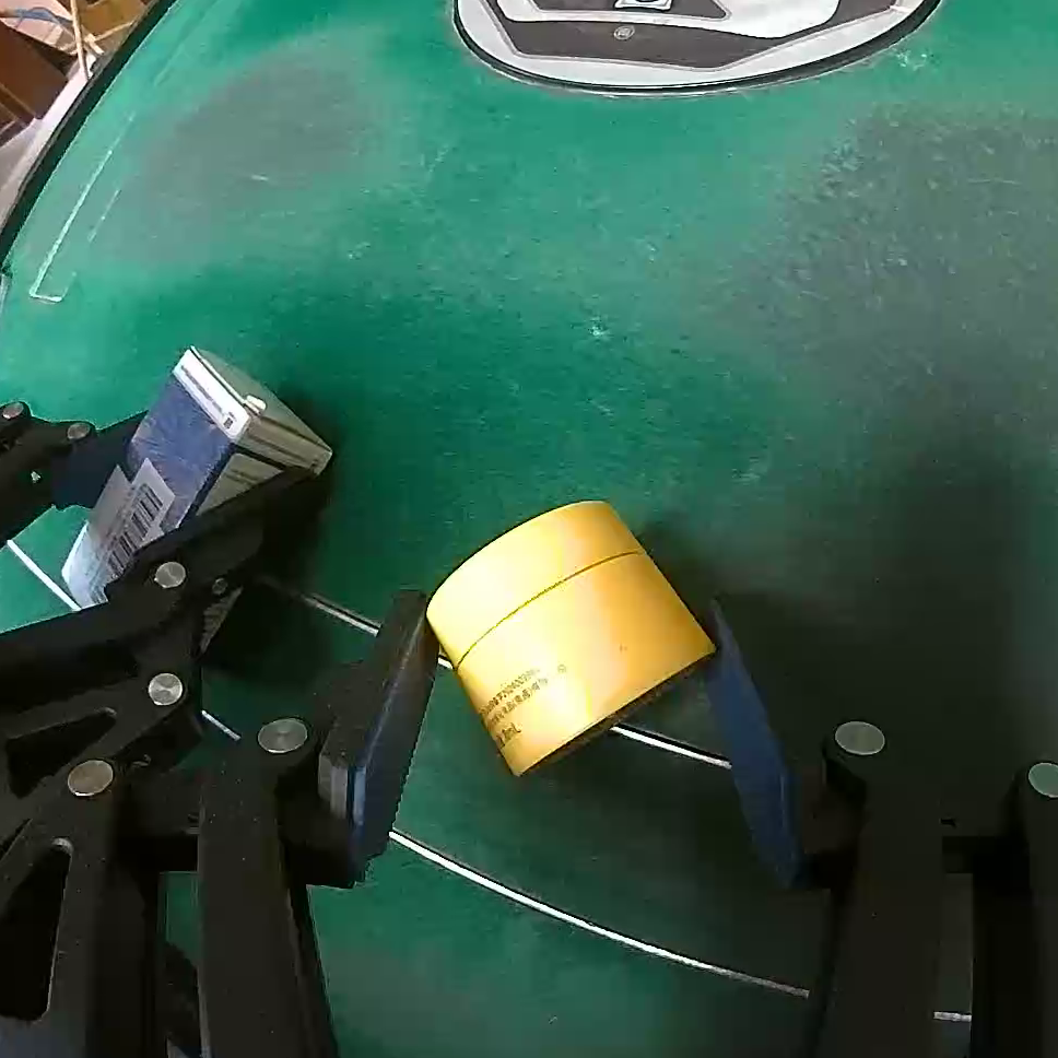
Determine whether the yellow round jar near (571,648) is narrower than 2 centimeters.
No
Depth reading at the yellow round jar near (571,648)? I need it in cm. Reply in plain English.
The yellow round jar near (571,648) appears at a camera distance of 9 centimeters.
